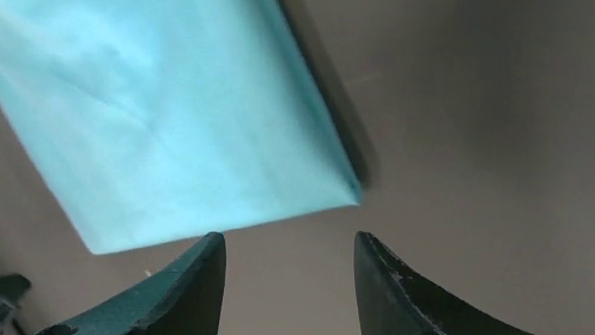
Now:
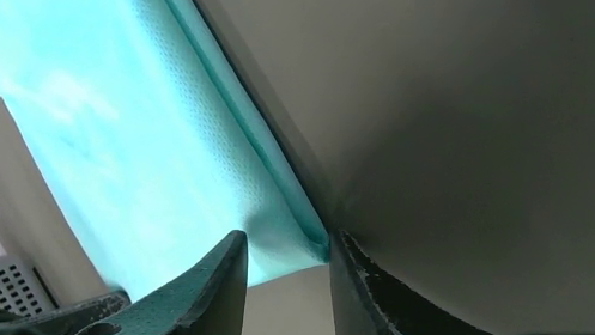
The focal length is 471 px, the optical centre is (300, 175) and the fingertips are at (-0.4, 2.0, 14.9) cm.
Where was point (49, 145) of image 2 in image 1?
[28, 77]
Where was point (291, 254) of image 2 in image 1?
[319, 193]
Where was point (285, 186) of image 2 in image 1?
[330, 136]
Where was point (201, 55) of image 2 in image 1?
[263, 7]
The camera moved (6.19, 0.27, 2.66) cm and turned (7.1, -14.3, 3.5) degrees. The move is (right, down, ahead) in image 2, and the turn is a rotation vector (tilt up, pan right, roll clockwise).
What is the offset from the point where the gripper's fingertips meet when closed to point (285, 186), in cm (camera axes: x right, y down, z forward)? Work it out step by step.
In image 1: (330, 136)
Lens distortion: small
Without the rotation = (330, 136) rotated by (-7.1, 14.3, -3.5) degrees = (452, 189)
Disparity in x = 452 - 285 = 167 px
Pixels from centre = 452 - 300 = 152 px
Depth = (focal length * move right - pixels from centre * move ahead) / disparity = (471 * 6.19 - 152 * 2.66) / 167 = (2915.49 - 404.32) / 167 = 2511.17 / 167 = 15.0 cm
Right of the camera = (x - centre x) * depth / focal length = (285 - 300) * 15.0 / 471 = -0.5 cm
Down from the camera = (y - centre y) * depth / focal length = (186 - 175) * 15.0 / 471 = 0.4 cm
Offset = (right, down, depth) - fingertips = (-0.5, 0.4, 15.0) - (-0.4, 2.0, 14.9) = (-0.1, -1.6, 0.1) cm
Between the fingers? maybe
